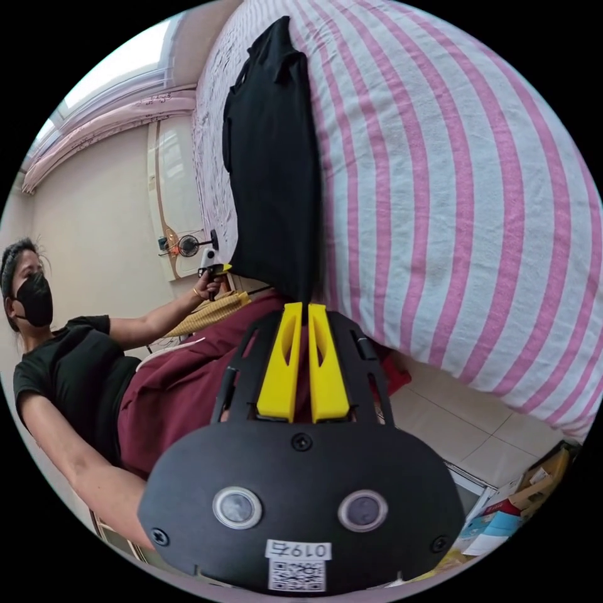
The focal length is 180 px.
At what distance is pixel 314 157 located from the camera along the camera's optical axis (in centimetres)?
22.5

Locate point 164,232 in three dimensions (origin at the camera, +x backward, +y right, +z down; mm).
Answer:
(-1779, -1851, -976)

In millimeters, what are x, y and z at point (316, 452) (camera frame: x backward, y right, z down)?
(-42, 4, 44)

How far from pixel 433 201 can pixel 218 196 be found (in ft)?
4.554

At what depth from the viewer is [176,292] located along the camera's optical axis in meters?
2.101

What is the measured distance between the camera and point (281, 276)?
46.8 cm

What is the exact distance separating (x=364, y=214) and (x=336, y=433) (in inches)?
9.17

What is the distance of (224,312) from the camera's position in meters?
1.321

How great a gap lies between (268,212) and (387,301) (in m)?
0.378

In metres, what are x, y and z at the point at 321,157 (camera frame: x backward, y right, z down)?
(-0.226, 0.027, -0.239)

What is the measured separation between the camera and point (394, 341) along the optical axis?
0.765 ft

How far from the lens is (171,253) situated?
189.3 centimetres

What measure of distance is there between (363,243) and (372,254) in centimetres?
1.9

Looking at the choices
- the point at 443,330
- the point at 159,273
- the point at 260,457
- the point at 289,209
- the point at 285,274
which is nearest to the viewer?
the point at 260,457

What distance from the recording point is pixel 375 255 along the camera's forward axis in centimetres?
21.1

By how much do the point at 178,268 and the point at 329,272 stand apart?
8.123 feet

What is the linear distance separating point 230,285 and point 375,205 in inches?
81.98

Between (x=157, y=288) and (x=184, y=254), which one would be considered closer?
(x=184, y=254)

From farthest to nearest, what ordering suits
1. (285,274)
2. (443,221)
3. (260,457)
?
1. (285,274)
2. (443,221)
3. (260,457)

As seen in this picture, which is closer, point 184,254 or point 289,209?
point 289,209

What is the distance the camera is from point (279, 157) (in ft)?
0.968

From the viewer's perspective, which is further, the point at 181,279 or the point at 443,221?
the point at 181,279

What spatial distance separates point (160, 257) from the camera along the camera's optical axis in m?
1.863
